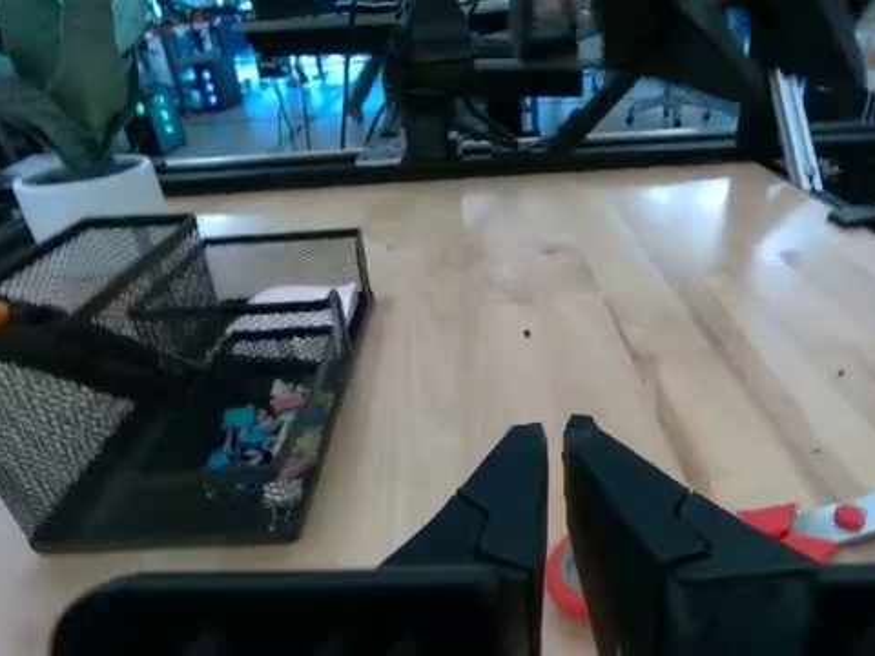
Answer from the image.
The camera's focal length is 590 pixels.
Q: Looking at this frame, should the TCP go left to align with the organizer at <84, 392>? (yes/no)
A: Yes.
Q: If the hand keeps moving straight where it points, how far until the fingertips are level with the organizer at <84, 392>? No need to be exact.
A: 13 cm.
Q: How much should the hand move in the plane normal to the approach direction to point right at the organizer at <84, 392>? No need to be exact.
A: 19 cm left / 5 cm down.
